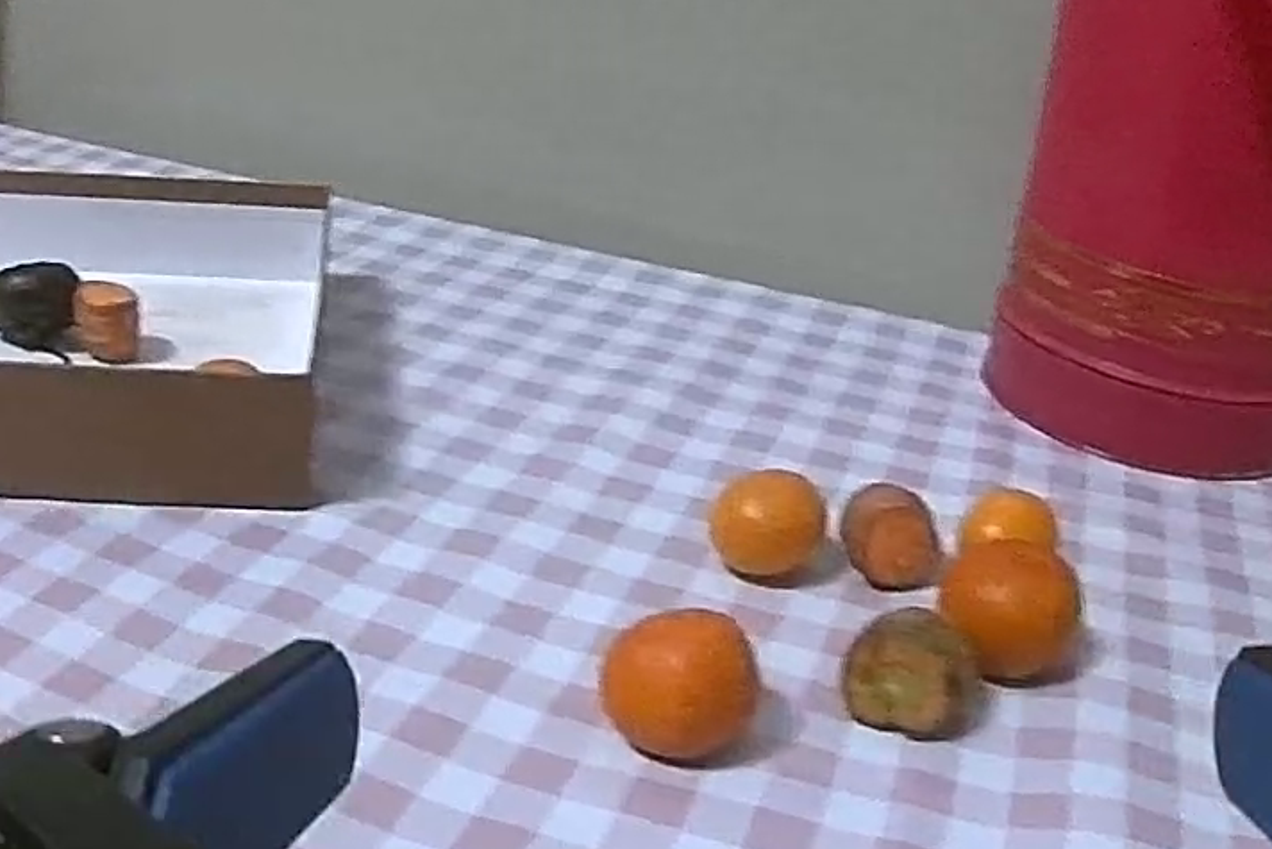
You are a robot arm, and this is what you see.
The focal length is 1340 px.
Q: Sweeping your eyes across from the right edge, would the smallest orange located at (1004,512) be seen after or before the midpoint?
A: before
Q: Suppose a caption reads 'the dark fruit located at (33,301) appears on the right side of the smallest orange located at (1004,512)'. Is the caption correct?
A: no
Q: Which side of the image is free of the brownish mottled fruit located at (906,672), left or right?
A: left
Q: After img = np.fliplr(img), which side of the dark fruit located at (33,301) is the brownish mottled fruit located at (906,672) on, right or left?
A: left
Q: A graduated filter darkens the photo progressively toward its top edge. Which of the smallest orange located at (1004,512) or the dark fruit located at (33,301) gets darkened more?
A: the dark fruit
